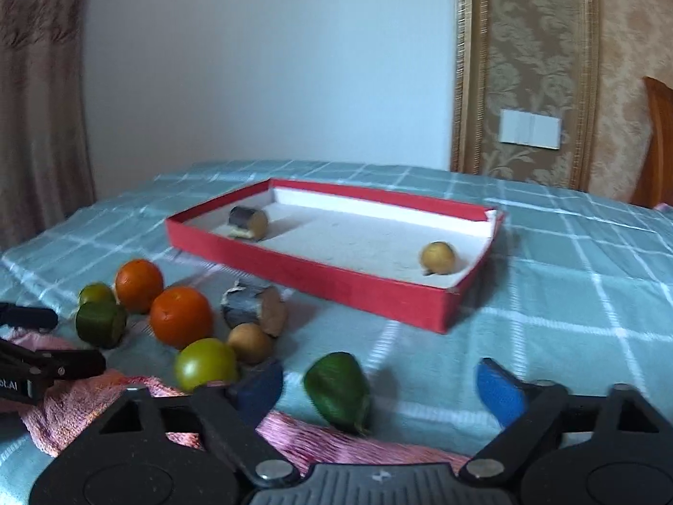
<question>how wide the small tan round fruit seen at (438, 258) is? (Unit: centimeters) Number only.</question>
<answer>3.0</answer>
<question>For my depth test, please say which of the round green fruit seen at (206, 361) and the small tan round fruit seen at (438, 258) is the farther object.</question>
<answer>small tan round fruit</answer>
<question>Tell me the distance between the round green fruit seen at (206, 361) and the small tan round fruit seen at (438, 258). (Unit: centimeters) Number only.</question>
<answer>19.4</answer>
